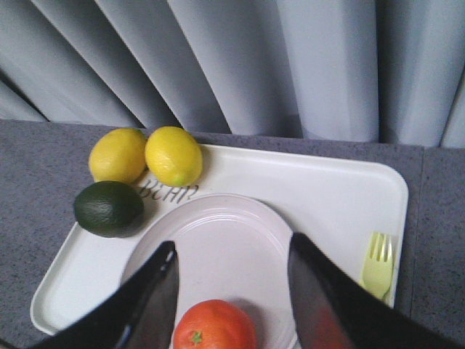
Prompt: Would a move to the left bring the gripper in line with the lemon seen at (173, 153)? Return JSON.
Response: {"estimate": true}

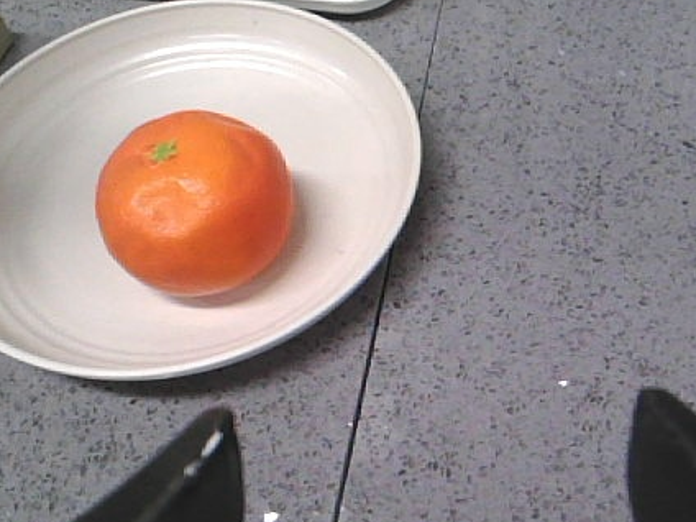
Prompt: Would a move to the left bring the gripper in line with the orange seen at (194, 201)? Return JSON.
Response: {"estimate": true}

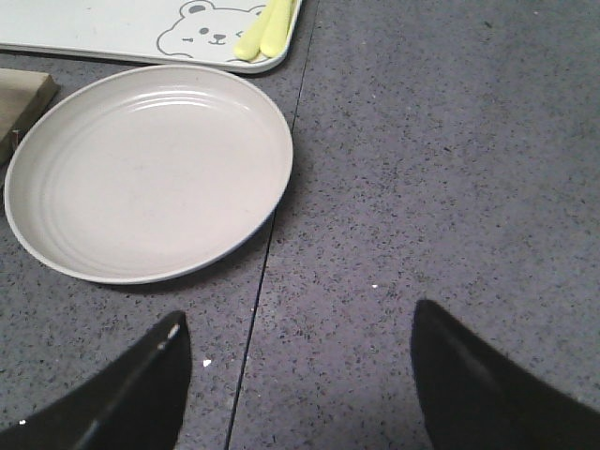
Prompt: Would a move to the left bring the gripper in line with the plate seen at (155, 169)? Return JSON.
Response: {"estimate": true}

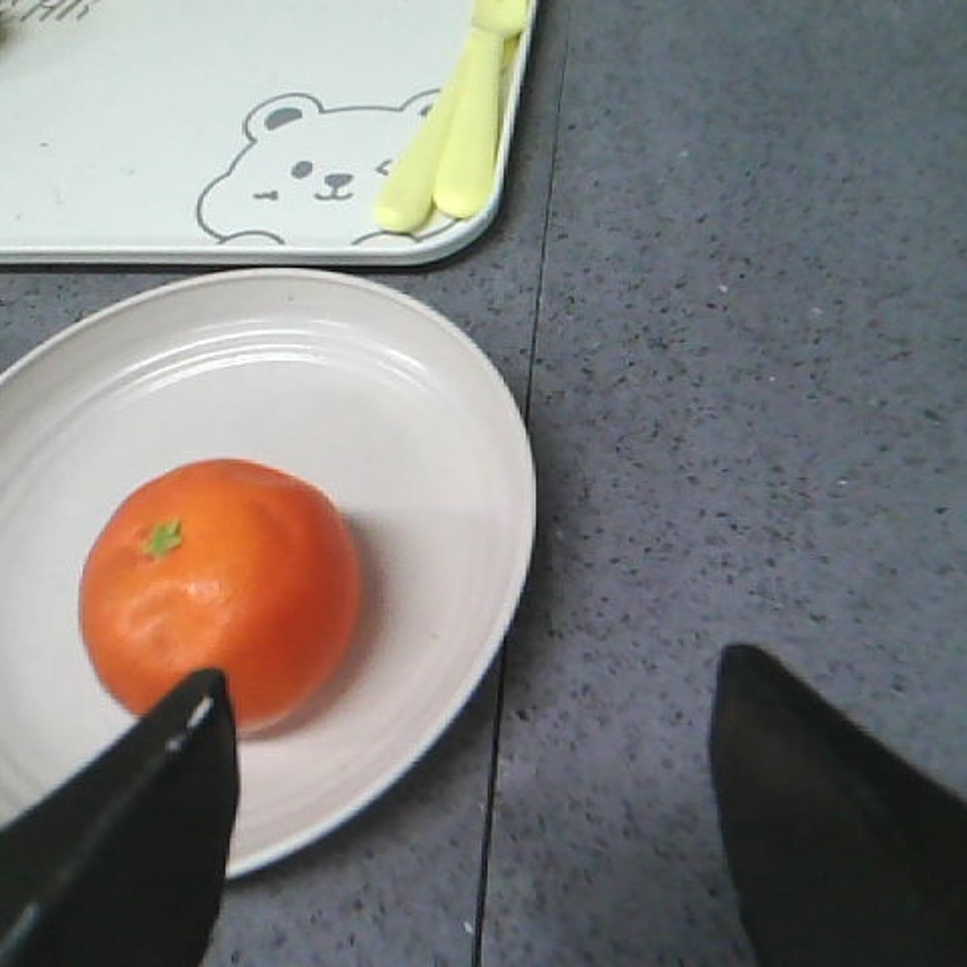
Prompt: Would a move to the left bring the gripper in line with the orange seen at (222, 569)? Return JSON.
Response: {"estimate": true}

